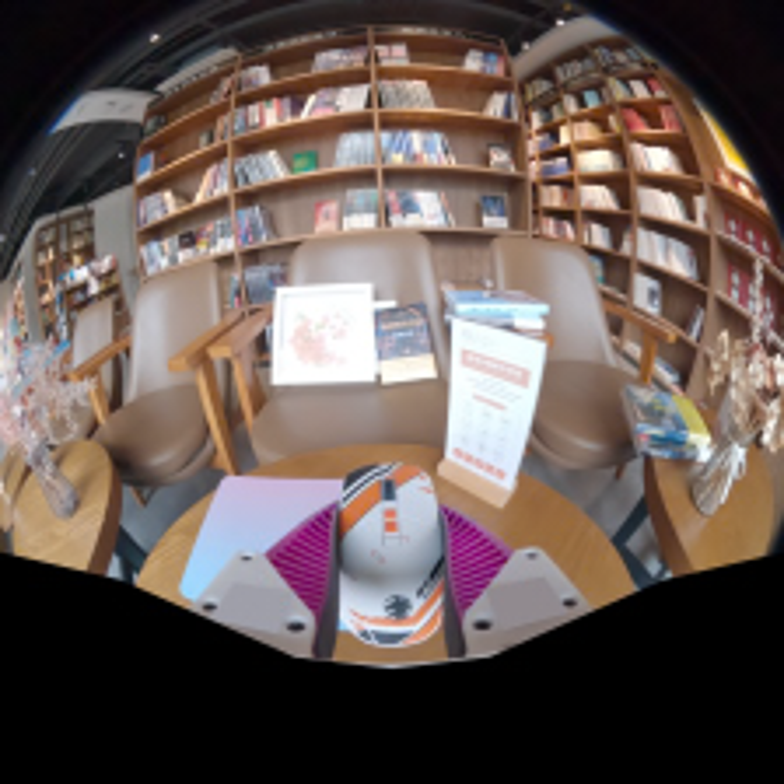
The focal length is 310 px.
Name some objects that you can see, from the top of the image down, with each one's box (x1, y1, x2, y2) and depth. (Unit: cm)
- stack of books: [382, 130, 455, 164], 124.8 cm
- stack of books: [336, 130, 374, 168], 126.0 cm
- stack of books: [234, 150, 290, 189], 123.8 cm
- stack of books: [385, 189, 455, 228], 144.9 cm
- stack of books: [238, 206, 276, 248], 146.2 cm
- brown leather chair: [210, 231, 448, 462], 85.6 cm
- brown leather chair: [490, 238, 676, 469], 62.3 cm
- brown leather chair: [74, 262, 242, 486], 64.6 cm
- white framed picture: [273, 284, 378, 385], 83.3 cm
- stack of books: [444, 287, 550, 336], 59.3 cm
- round wooden side table: [136, 444, 634, 665], 32.6 cm

